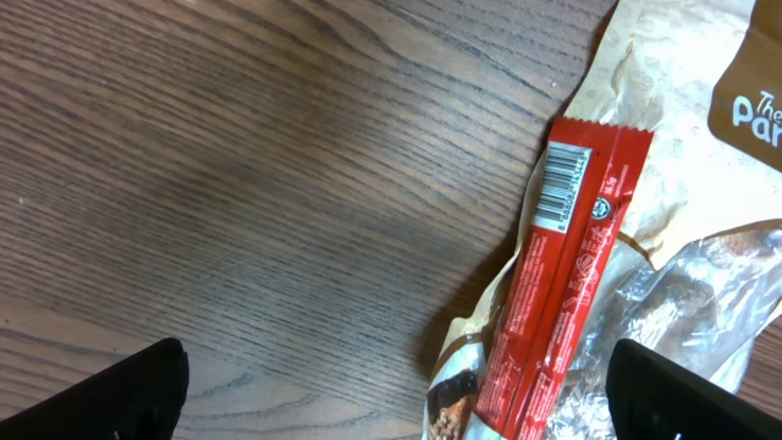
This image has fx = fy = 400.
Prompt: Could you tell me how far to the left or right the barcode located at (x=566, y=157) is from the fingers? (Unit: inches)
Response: Right by 2.6 in

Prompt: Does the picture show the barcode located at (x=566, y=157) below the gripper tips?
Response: No

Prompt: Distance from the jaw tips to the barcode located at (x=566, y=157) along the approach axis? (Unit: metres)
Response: 0.073 m

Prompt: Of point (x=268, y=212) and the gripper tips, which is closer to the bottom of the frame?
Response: The gripper tips

